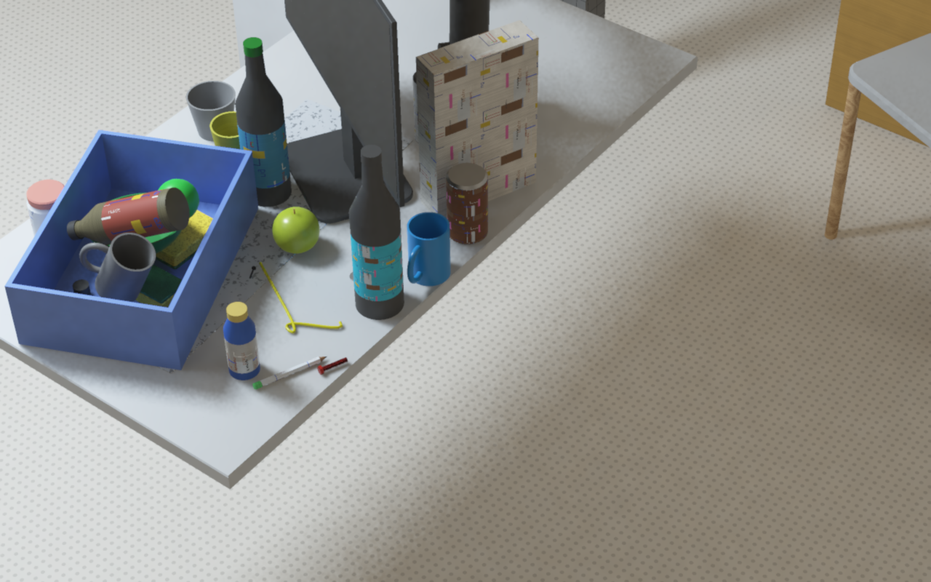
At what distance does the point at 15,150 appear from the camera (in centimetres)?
443.9

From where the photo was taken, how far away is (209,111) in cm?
311.2

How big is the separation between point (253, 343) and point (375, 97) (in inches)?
16.09

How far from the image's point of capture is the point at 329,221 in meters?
3.00

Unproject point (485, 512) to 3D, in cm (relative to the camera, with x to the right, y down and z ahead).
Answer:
(3.9, 43.0, 360.3)

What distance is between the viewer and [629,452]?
3.71 metres

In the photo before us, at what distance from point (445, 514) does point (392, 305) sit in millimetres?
873

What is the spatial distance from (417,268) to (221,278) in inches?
12.08

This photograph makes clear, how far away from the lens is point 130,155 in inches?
118.57

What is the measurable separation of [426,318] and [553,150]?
3.076 feet

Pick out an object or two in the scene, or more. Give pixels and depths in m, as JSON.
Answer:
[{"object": "monitor", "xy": [362, 96], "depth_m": 2.841}, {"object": "bottle", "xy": [134, 217], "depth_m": 2.783}]

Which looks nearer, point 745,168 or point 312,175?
point 312,175

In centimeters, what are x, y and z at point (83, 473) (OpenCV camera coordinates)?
(-76.0, 36.4, 368.6)

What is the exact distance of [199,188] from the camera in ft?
9.93

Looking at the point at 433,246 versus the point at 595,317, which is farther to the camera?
the point at 595,317

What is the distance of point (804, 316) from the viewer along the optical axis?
3.99 metres

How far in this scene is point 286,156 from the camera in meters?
3.00

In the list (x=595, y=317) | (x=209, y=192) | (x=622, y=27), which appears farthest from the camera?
(x=595, y=317)
